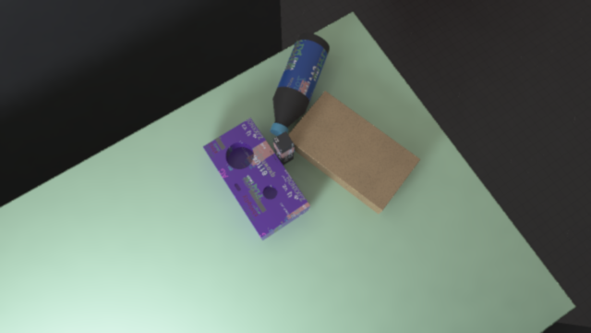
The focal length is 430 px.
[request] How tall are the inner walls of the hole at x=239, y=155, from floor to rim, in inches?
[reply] 1.1
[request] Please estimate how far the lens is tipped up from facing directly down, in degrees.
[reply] 15
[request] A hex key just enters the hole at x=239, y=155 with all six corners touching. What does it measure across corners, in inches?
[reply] 1.9
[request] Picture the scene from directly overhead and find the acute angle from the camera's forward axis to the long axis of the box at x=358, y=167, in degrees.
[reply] 53
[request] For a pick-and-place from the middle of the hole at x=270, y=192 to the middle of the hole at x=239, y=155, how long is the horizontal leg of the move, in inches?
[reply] 3.2
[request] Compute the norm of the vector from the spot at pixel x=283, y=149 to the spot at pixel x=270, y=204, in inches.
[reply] 3.8
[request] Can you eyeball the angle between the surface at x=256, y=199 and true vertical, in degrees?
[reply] 90
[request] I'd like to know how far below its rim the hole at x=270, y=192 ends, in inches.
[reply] 0.5
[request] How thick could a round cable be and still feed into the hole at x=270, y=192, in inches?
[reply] 1.0
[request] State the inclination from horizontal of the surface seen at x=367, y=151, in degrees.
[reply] 0
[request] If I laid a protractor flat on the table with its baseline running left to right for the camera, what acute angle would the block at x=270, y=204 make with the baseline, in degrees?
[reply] 56
